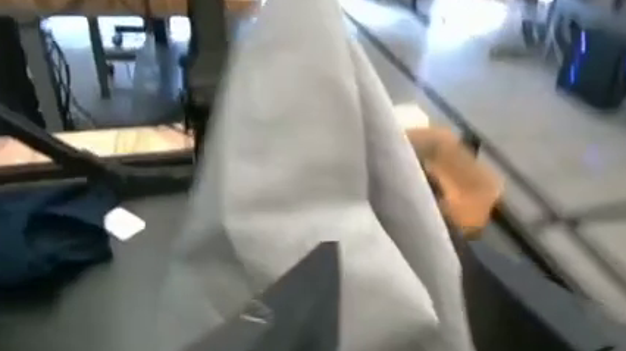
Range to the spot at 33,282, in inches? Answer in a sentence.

Relative to the camera, the spot at 33,282 sits at a depth of 20.8 in.

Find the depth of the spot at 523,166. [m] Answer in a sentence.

In camera coordinates, the spot at 523,166 has a depth of 2.540 m.

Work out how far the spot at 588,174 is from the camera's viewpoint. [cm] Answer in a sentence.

The spot at 588,174 sits 250.5 cm from the camera.

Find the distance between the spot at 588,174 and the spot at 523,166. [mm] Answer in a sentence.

distance from the spot at 588,174 to the spot at 523,166 is roughly 370 mm

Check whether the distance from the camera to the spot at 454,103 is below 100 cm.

No

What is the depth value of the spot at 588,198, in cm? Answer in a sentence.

The camera is separated from the spot at 588,198 by 229.6 cm.

